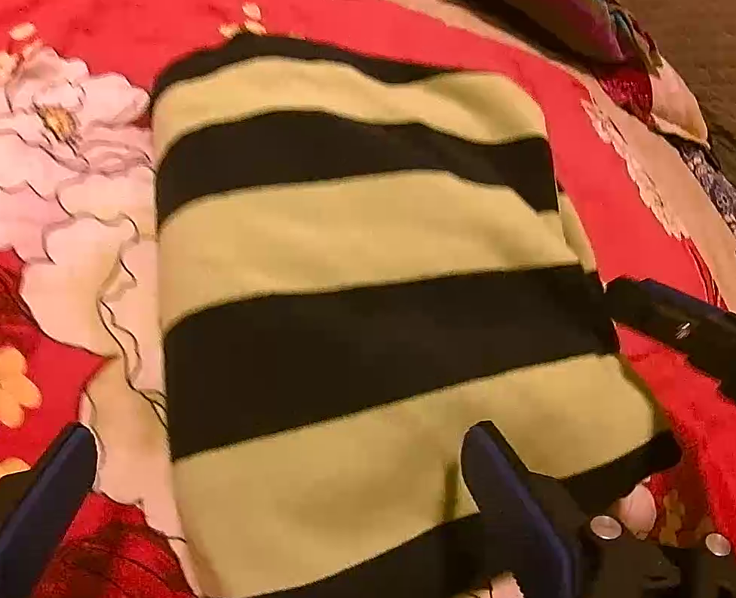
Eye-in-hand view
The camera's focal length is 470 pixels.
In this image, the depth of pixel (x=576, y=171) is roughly 399 mm.
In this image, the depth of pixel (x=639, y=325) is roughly 165 mm.
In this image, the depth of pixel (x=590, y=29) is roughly 658 mm.
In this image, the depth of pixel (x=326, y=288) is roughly 139 mm.
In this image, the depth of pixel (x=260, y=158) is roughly 156 mm.
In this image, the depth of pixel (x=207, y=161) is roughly 153 mm.
